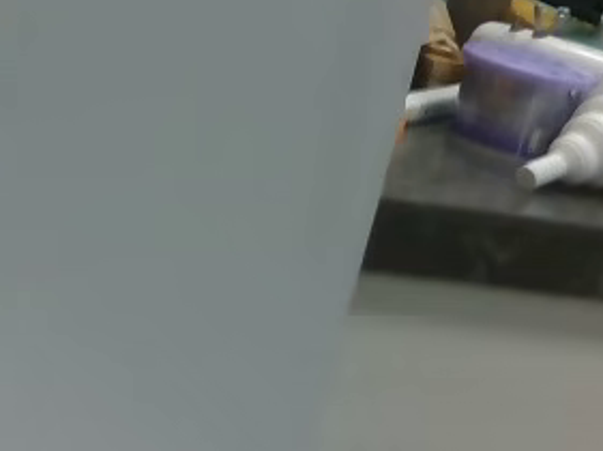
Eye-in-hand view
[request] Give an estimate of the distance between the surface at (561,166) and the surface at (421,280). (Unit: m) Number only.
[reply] 0.163
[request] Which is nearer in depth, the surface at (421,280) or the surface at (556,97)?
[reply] surface at (421,280)
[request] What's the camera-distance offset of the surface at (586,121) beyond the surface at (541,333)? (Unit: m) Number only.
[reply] 0.137
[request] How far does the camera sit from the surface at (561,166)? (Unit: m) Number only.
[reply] 0.801
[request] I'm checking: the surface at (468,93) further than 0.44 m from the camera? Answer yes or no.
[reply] Yes.
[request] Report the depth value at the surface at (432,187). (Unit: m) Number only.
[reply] 0.741
